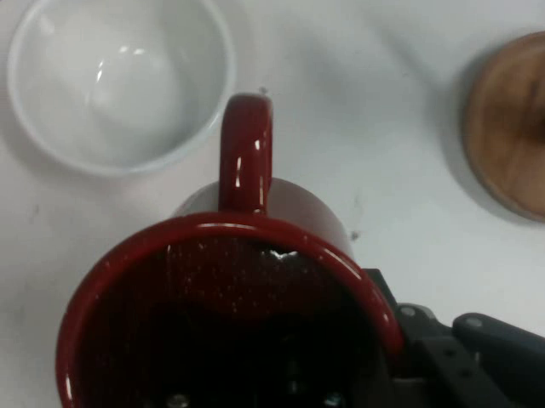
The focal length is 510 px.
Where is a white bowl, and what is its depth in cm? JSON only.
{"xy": [118, 82], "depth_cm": 37.7}
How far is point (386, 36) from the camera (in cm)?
40.2
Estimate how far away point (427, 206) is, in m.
0.38
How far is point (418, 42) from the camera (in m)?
0.40
